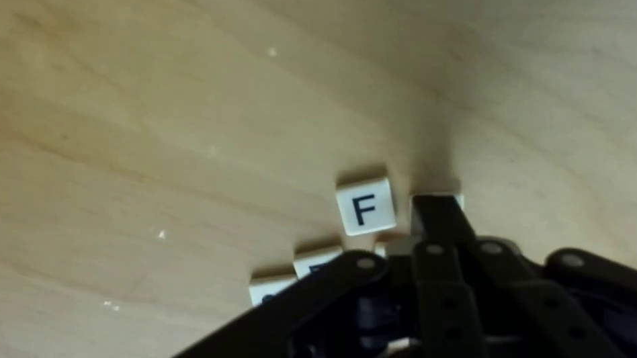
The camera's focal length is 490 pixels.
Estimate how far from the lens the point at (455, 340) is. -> 0.086 metres
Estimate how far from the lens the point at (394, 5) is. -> 0.147 metres
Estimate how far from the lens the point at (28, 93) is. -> 0.165 metres
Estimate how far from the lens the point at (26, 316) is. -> 0.204 metres
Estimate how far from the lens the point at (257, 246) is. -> 0.185 metres
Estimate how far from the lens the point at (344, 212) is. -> 0.173 metres
